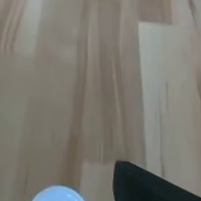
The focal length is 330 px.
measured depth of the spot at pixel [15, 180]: 20.8 cm.
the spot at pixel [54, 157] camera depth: 22.4 cm.
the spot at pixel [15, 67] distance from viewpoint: 26.0 cm.
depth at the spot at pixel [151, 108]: 26.4 cm.
